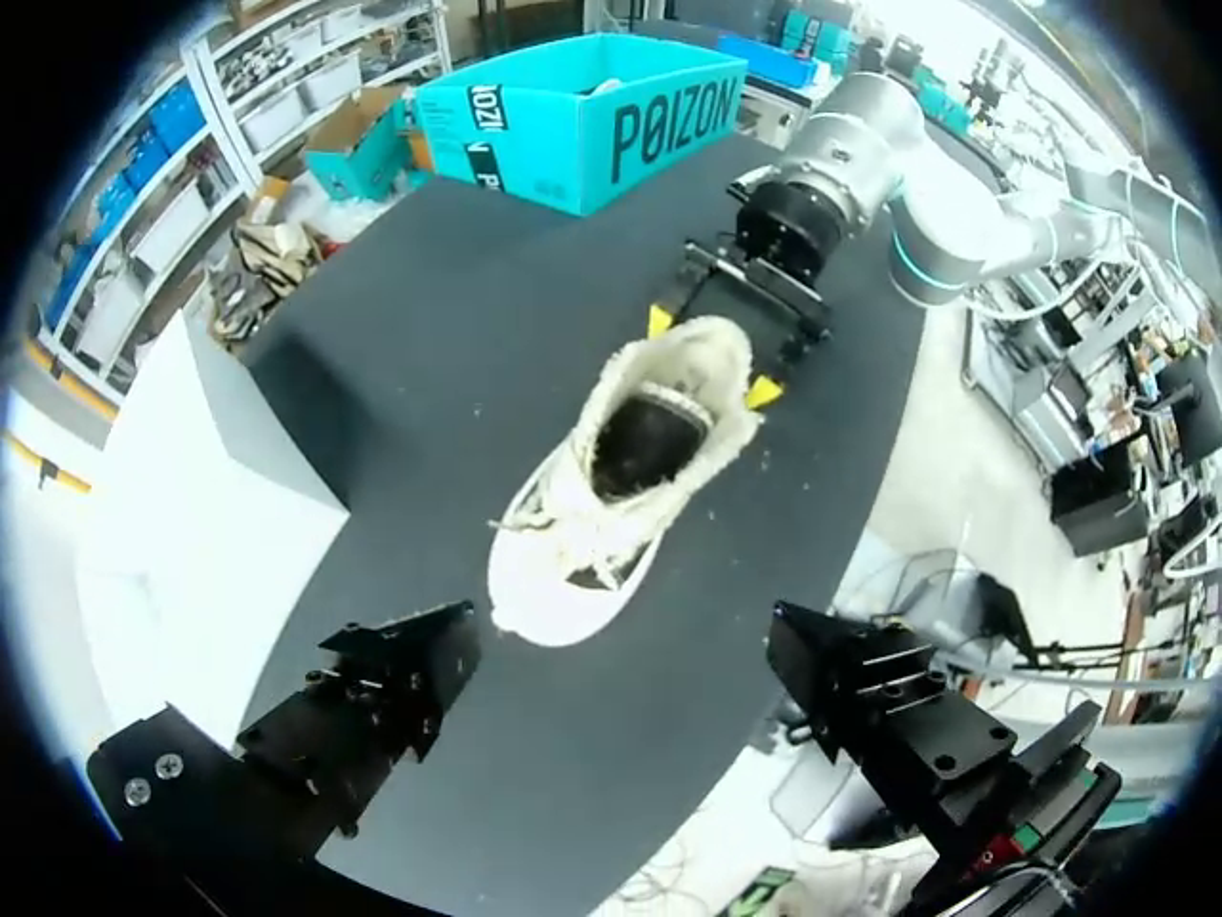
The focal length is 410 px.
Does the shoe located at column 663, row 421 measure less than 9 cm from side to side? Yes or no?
yes
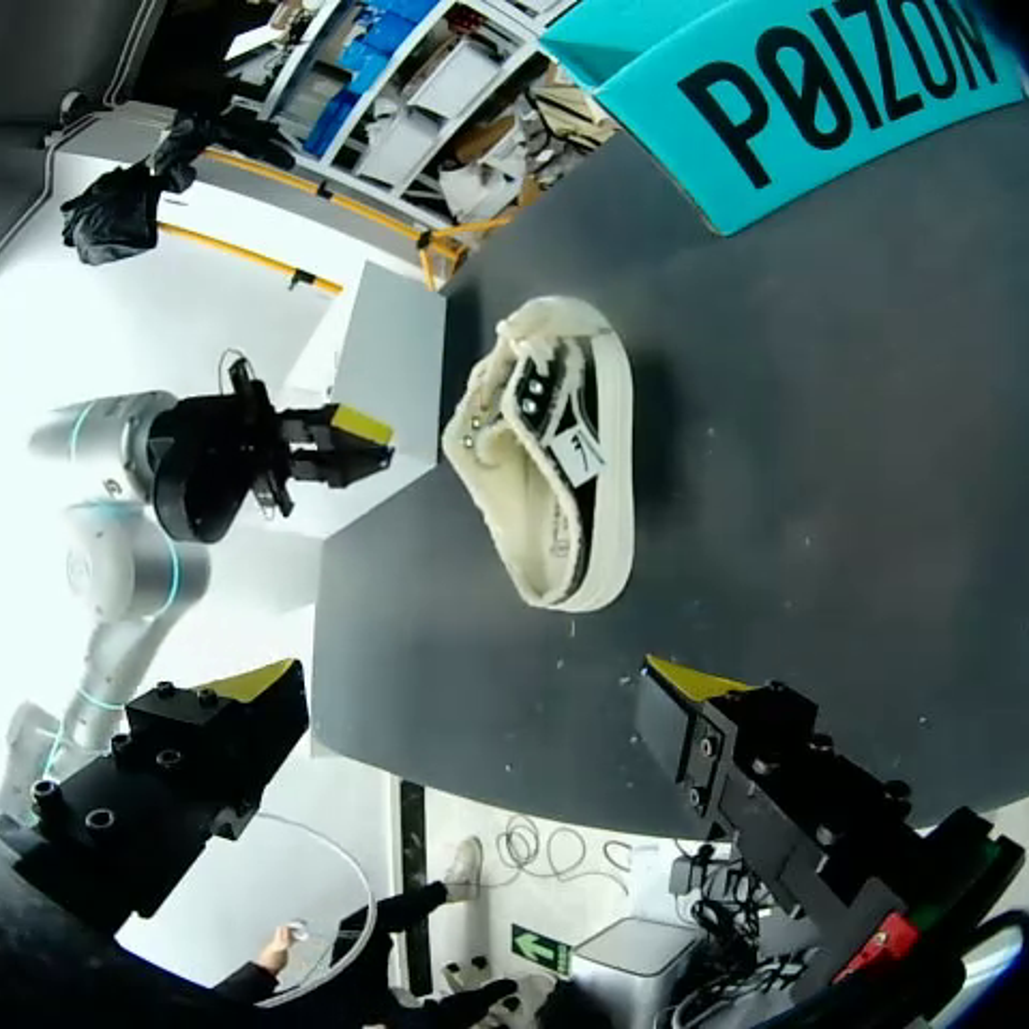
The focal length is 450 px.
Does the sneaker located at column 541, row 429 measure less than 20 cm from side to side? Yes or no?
yes
